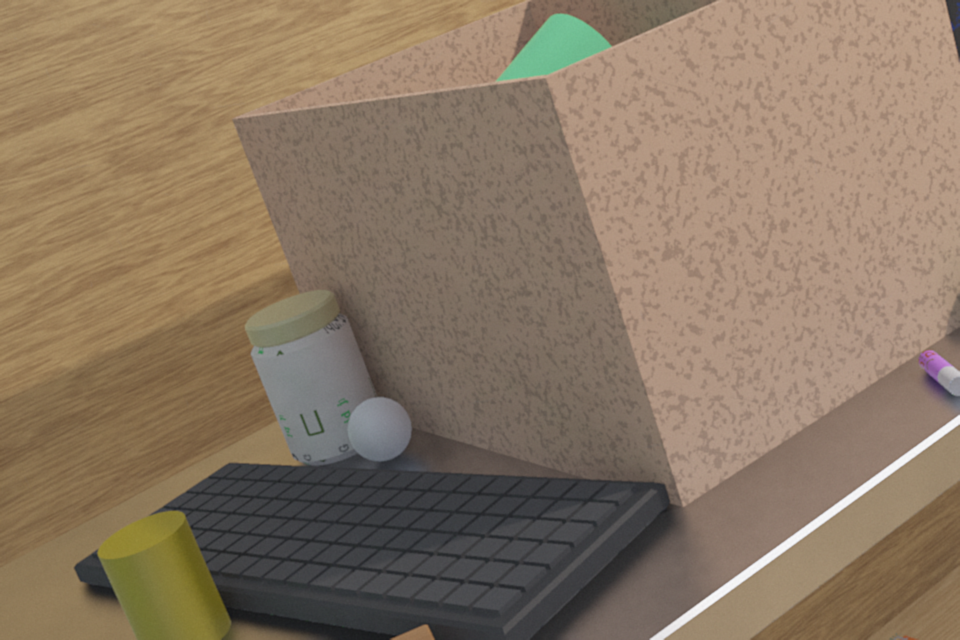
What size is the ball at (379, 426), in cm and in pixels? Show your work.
Physical size ≈ 3.9 cm
Edge pixels: (379, 397), (379, 460)
Size in pixels = 460 - 397 = 63 px
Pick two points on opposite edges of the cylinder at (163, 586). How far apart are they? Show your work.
Physical size ≈ 4.5 cm
Edge pixels: (121, 605), (206, 568)
Size in pixels = √((206 - 121)² + (605 - 568)²) = 93 px
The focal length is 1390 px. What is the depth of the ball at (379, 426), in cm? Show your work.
Depth = focal length · physical size / size in pixels = 1390 · 3.9 / 63 = 86.0 cm
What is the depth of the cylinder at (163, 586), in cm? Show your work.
Depth = focal length · physical size / size in pixels = 1390 · 4.5 / 93 = 67.3 cm
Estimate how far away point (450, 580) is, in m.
0.655
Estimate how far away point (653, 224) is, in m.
0.659
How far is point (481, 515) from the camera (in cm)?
71.3
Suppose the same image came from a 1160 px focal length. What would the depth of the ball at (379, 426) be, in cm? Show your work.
Depth = focal length · physical size / size in pixels = 1160 · 3.9 / 63 = 71.8 cm
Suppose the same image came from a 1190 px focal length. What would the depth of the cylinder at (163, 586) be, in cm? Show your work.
Depth = focal length · physical size / size in pixels = 1190 · 4.5 / 93 = 57.6 cm
